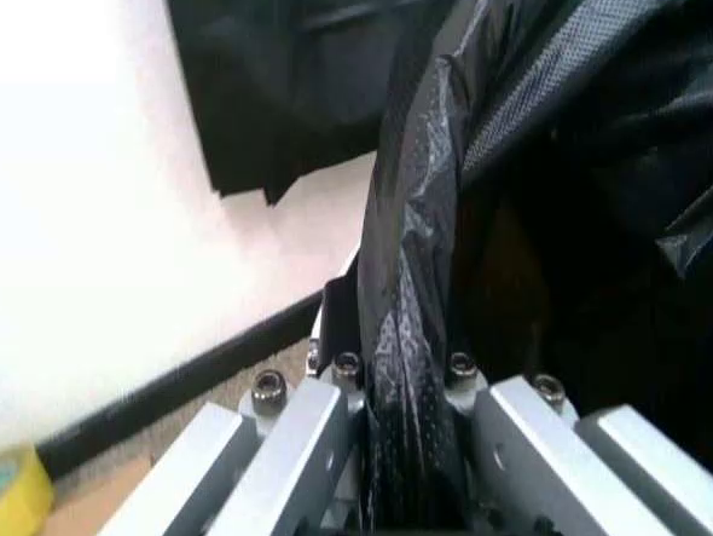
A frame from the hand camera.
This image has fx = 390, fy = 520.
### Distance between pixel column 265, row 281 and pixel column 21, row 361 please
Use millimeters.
Roughly 274mm in a straight line.

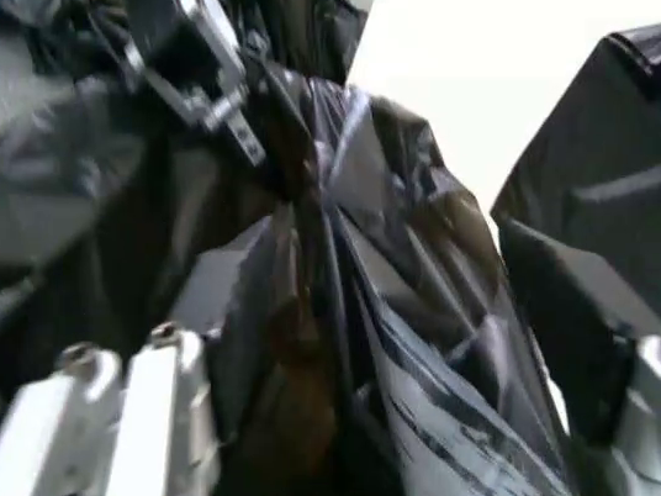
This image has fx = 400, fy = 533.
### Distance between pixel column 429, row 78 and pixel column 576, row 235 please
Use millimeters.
Roughly 330mm in a straight line.

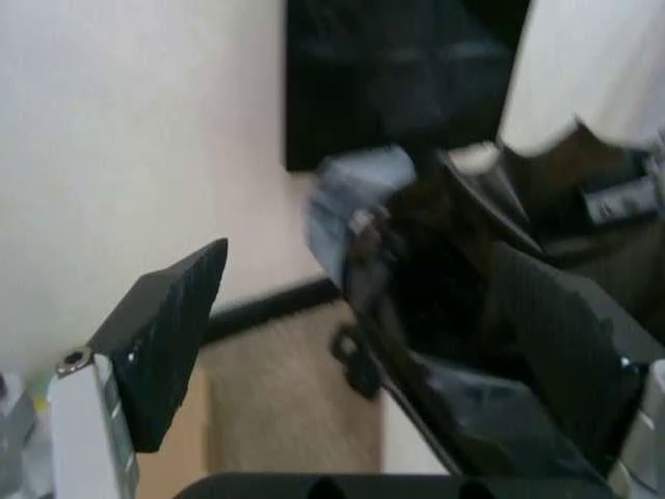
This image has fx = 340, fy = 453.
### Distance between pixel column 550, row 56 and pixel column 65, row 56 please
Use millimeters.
Roughly 672mm in a straight line.

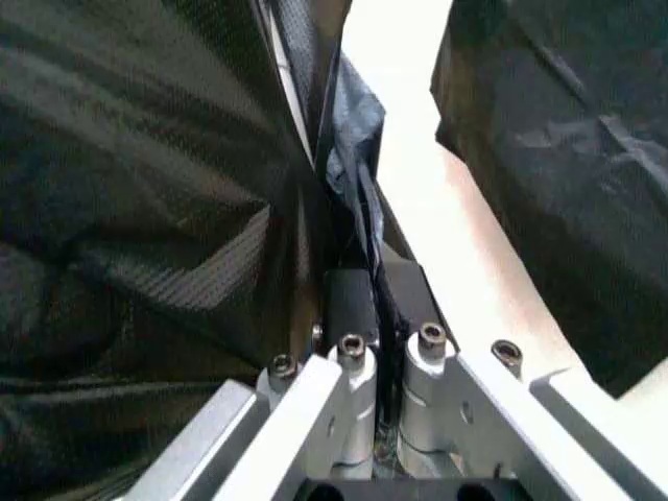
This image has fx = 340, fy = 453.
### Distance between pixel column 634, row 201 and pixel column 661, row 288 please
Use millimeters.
Roughly 46mm in a straight line.

